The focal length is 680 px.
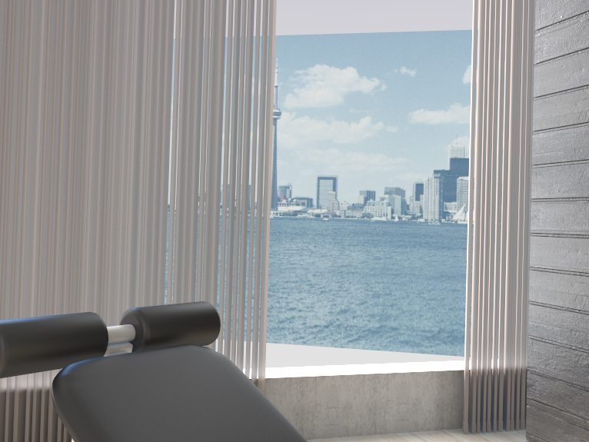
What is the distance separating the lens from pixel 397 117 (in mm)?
31575

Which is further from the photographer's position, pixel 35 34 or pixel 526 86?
pixel 526 86

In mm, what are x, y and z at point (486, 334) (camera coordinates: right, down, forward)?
(844, 501, 3068)

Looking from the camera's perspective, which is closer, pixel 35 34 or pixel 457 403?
pixel 35 34

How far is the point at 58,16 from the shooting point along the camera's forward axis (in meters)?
2.42

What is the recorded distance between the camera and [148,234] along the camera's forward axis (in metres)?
2.55

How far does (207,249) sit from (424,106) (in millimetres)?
29921

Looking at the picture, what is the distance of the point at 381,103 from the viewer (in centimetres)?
3169

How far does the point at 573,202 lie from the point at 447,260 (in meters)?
29.5

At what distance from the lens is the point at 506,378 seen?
313 cm

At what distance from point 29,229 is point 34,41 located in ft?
2.23

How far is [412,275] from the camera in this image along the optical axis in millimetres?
31435

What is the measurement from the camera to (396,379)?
3002 mm

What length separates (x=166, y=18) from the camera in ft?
8.39

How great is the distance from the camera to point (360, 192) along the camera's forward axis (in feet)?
104

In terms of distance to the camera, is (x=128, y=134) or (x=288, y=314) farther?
(x=288, y=314)

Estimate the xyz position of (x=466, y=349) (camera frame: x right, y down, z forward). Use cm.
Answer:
(75, 56, 304)

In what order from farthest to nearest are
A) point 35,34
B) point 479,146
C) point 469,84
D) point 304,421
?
point 469,84 → point 479,146 → point 304,421 → point 35,34

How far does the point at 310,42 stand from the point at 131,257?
31.0m

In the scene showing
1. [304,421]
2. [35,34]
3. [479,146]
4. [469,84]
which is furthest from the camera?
[469,84]

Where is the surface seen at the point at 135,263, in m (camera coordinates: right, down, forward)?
(-0.60, 0.16, 2.57)

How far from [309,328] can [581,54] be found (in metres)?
30.4

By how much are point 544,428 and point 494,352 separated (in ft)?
2.09
